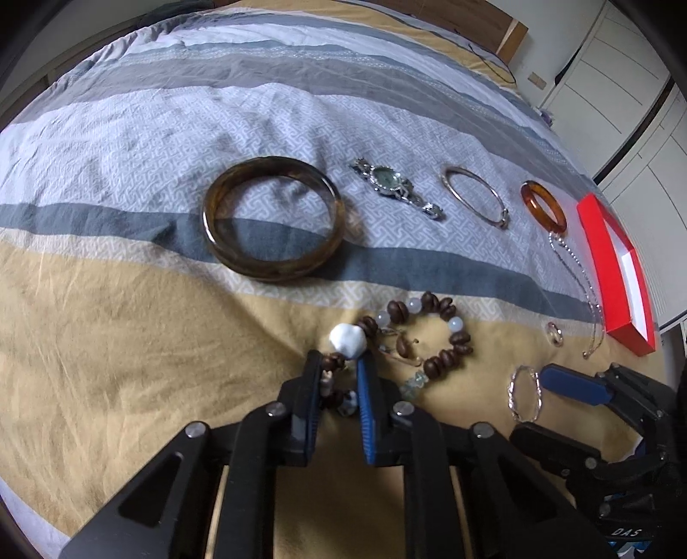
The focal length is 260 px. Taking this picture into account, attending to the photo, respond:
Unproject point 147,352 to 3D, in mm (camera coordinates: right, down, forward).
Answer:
(-77, 25, 83)

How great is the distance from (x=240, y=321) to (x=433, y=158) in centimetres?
19.4

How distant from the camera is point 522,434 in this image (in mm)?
91

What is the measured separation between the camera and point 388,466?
0.066m

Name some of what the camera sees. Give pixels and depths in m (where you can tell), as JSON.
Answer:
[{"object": "beaded bracelet", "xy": [423, 336]}, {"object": "thin silver bangle", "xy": [475, 196]}, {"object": "open red box", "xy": [601, 241]}, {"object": "large white bead", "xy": [348, 339], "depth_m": 0.106}, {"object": "bedspread", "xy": [129, 344], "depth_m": 0.082}, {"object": "wristwatch", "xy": [395, 186], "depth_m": 0.157}]

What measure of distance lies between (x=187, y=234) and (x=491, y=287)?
0.170 m

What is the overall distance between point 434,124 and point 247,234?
0.739 ft

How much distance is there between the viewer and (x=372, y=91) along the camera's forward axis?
224mm

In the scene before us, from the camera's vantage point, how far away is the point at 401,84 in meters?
0.260

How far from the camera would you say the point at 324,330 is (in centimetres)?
10.9

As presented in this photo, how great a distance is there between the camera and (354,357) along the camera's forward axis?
10.7cm

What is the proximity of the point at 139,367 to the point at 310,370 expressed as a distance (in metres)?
0.070

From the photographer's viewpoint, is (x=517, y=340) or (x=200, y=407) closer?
(x=200, y=407)

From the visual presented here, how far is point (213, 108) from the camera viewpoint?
0.527ft

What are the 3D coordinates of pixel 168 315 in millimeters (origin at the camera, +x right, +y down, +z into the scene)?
(-72, 11, 93)

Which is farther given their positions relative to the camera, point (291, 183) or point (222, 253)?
point (291, 183)

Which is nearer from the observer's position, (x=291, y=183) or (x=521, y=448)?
(x=521, y=448)

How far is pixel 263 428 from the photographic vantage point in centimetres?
6.8
